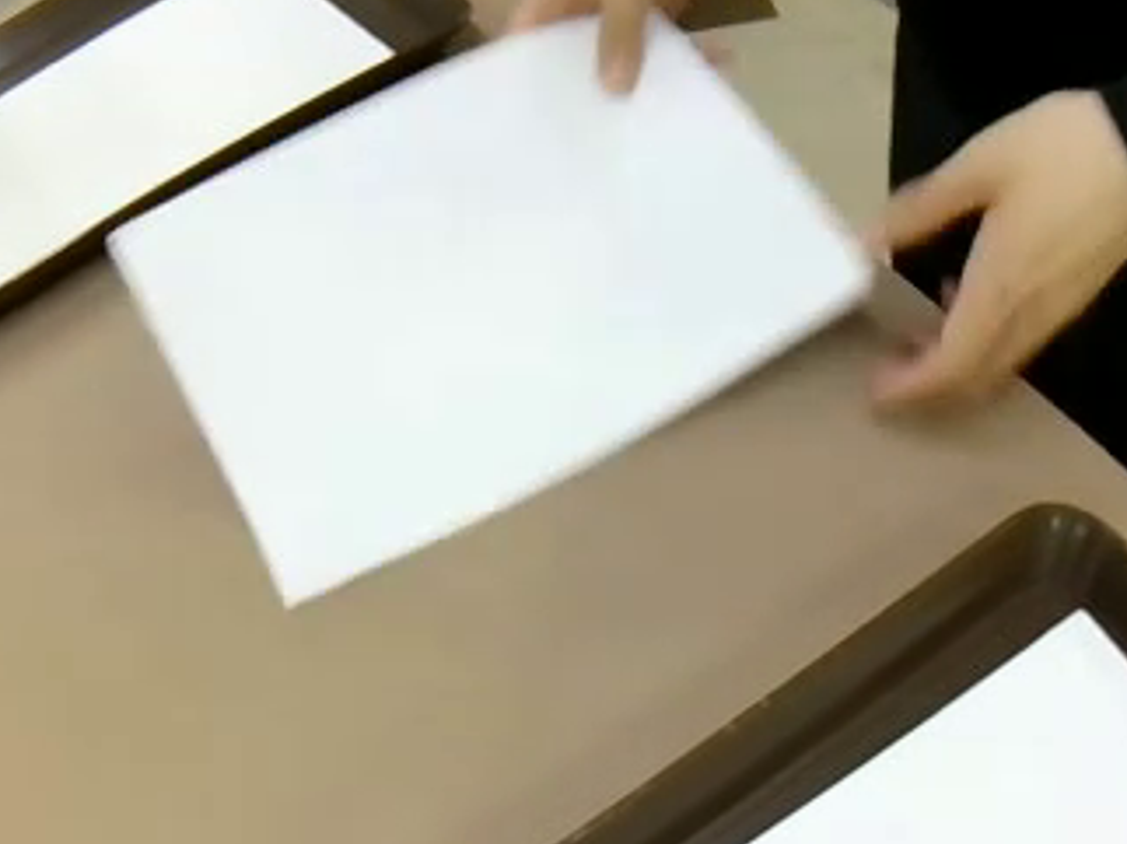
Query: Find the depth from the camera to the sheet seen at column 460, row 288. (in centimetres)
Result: 56.0cm
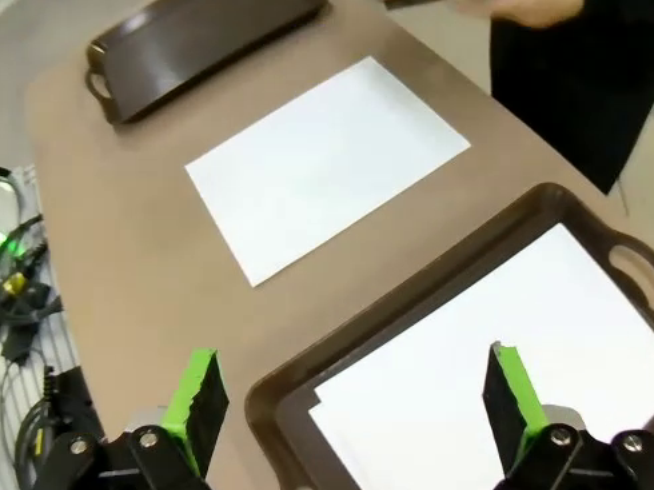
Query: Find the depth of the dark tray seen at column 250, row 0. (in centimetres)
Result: 77.4cm
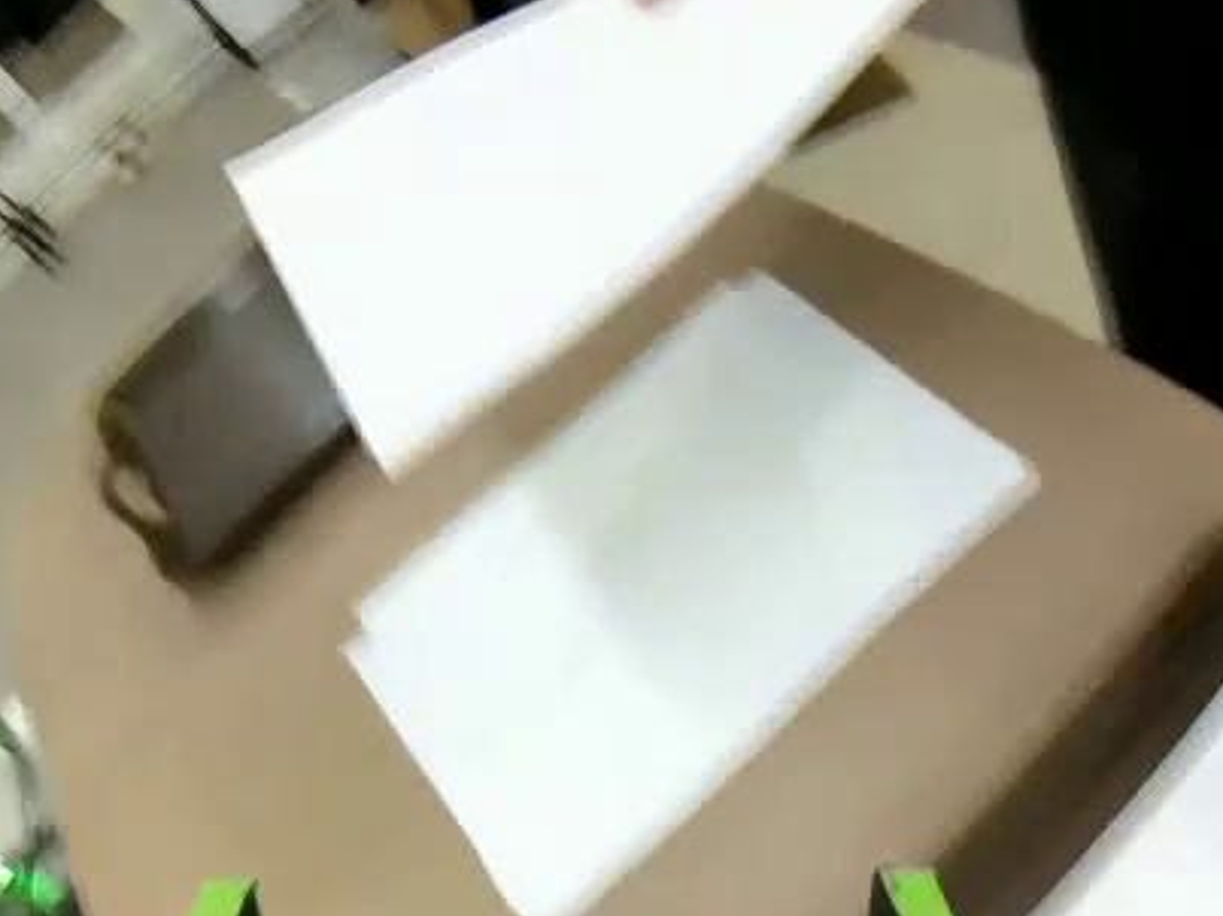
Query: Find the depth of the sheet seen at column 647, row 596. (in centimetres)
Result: 51.6cm
